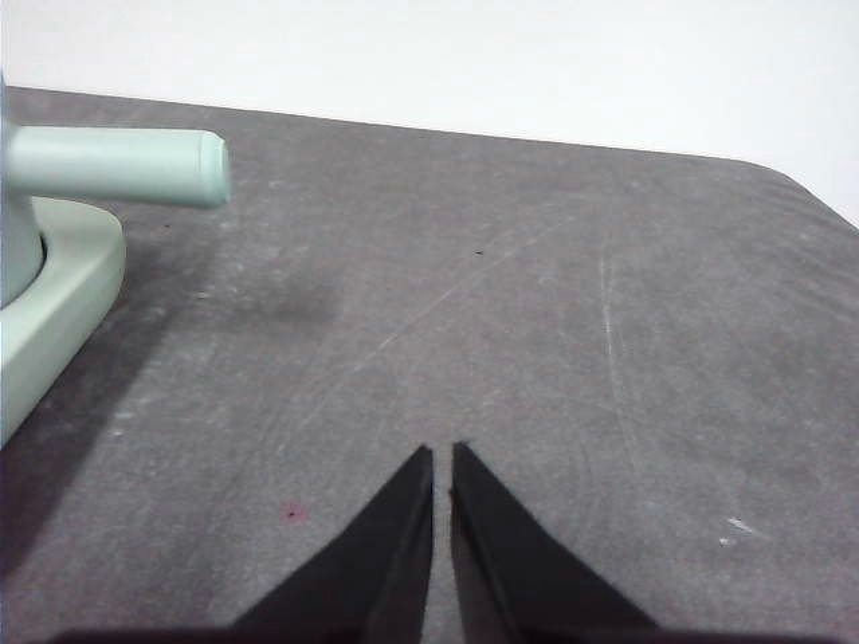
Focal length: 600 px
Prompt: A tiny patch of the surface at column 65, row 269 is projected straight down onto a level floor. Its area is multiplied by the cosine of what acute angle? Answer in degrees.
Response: About 6 deg

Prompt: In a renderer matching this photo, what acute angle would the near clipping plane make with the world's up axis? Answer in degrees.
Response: About 34 deg

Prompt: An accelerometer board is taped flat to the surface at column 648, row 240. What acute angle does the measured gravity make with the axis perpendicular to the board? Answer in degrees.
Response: About 0 deg

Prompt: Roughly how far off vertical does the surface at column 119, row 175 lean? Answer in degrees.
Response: About 11 deg

